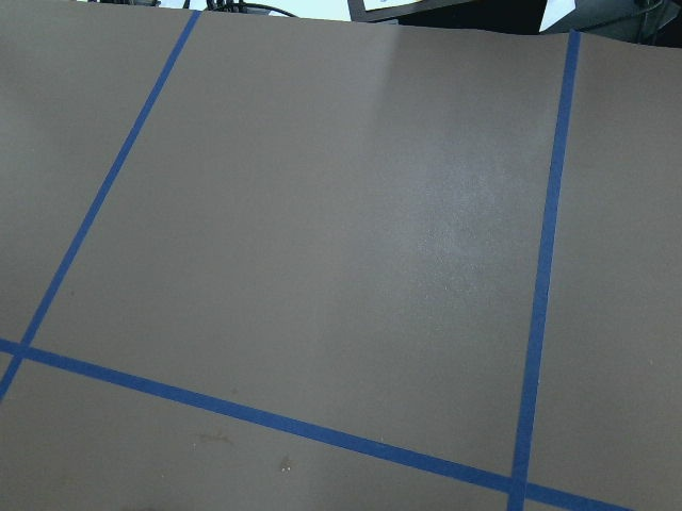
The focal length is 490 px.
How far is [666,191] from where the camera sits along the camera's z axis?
392mm

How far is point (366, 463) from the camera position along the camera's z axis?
33.8 cm

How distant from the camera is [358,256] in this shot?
0.403 m

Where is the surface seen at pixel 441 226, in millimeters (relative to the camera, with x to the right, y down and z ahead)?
(83, -23, 404)

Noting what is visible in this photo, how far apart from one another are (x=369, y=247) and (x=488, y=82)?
19.9 cm

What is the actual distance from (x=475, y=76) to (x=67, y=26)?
0.467 metres

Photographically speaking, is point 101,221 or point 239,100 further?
point 239,100

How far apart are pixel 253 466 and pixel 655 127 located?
425mm

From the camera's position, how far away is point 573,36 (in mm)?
465

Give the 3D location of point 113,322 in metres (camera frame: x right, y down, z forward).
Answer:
(-0.189, 0.057, 0.407)

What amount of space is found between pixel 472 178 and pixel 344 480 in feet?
0.850

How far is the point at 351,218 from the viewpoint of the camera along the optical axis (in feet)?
1.371

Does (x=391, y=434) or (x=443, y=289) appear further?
(x=443, y=289)

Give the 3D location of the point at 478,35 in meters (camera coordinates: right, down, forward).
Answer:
(0.135, -0.215, 0.482)

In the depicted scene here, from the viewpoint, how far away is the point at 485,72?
46.2 centimetres

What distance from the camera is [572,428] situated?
1.087 feet

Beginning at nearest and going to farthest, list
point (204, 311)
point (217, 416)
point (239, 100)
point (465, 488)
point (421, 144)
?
point (465, 488)
point (217, 416)
point (204, 311)
point (421, 144)
point (239, 100)

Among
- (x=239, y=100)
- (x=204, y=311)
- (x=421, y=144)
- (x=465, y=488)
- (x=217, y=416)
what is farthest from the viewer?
(x=239, y=100)

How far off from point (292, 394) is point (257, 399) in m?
0.027

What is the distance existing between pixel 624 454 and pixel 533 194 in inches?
7.93

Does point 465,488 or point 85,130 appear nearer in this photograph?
point 465,488

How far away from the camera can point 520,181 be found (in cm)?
41.2

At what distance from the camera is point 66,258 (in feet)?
1.442
